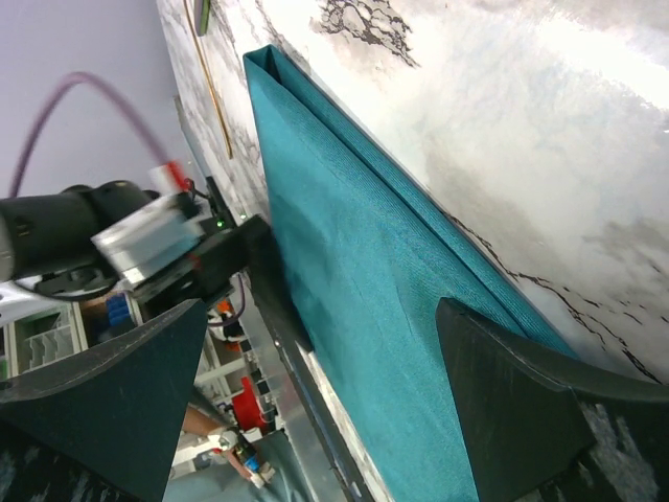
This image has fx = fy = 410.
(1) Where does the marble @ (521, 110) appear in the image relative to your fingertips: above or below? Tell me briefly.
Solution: The marble @ (521, 110) appears above the fingertips in the image.
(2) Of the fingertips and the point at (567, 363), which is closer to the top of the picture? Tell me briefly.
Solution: The fingertips are nearer the top of the picture than the point at (567, 363).
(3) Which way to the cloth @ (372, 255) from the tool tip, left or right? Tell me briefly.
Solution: I'd say right.
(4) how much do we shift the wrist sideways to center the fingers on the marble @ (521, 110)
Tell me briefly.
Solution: It comes to 1.9 in right.
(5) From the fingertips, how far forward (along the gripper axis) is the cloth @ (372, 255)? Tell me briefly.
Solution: 1.4 in.
